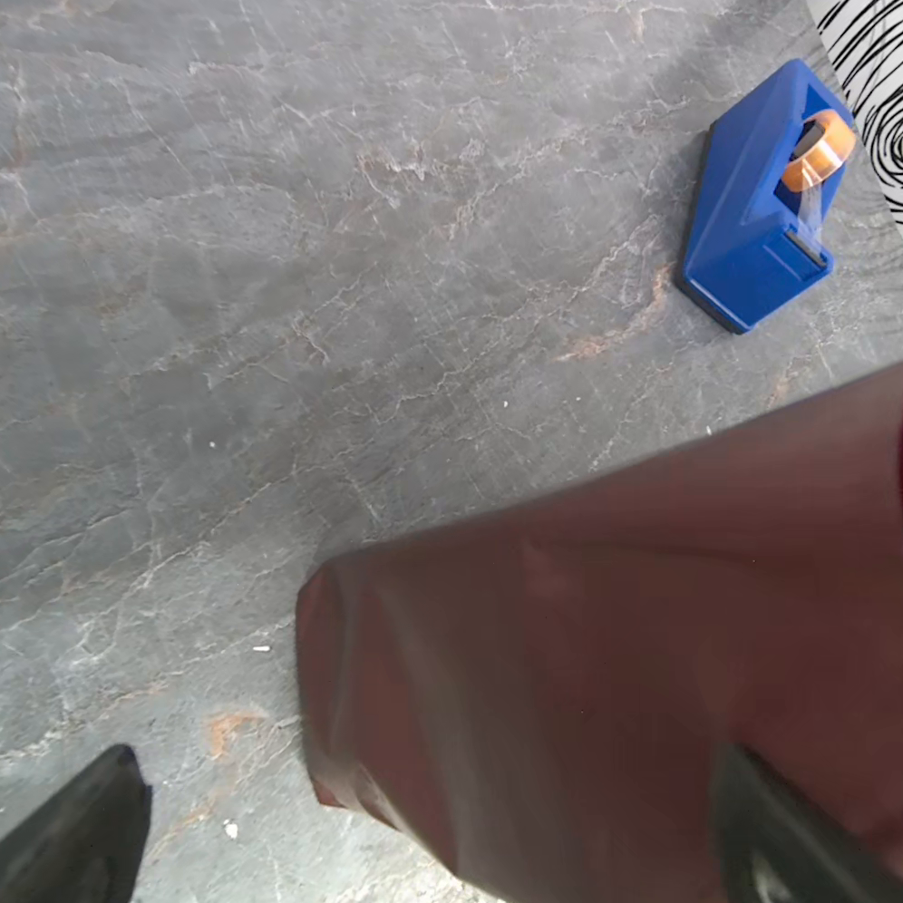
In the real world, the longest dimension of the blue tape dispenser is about 16.7cm.
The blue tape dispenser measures 7.8cm across.
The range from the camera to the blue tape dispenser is 35.4cm.
